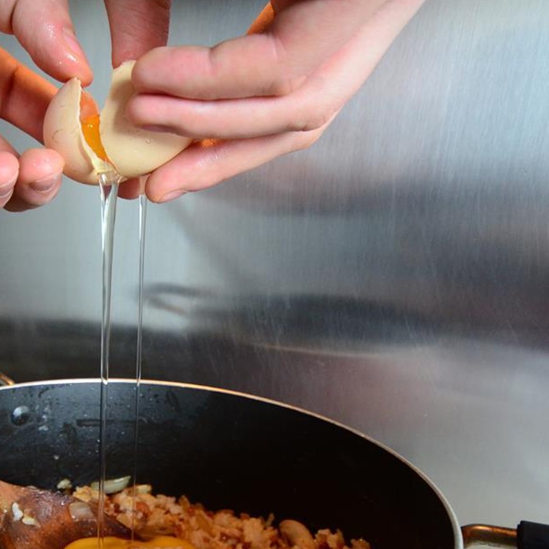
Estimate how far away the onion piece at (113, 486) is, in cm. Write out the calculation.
Edges: (90, 486), (131, 479)
Physical size ≈ 2.2 cm
Size in pixels = sqrt((131 - 90)^2 + (486 - 479)^2) = 42 px
Focal length ≈ 880 px
Distance from the camera = focal length * physical size / size in pixels = 880 * 2.2 / 42 = 46.1 cm
